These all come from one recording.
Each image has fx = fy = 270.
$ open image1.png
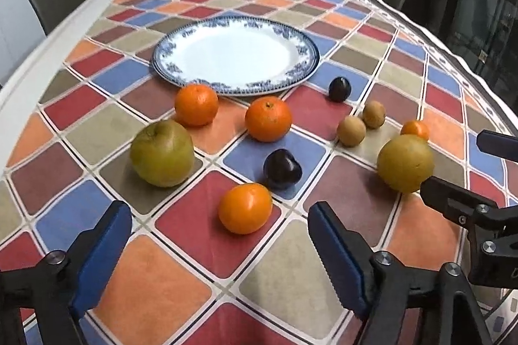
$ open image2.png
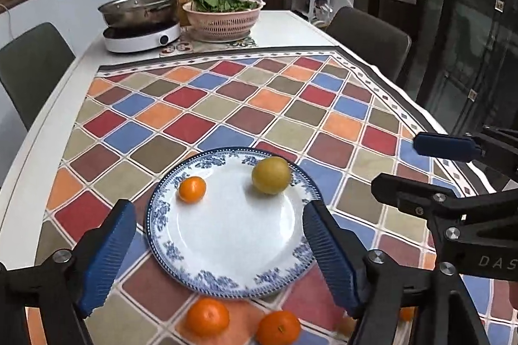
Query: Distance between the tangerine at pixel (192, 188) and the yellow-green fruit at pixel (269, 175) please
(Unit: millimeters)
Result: 94
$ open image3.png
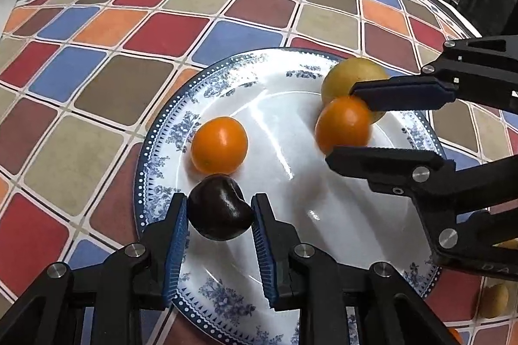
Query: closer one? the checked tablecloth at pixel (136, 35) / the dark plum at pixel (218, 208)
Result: dark plum
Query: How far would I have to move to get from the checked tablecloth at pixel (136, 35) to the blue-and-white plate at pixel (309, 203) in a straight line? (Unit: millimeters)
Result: 219
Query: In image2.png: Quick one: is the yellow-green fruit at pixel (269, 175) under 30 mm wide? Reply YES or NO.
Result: NO
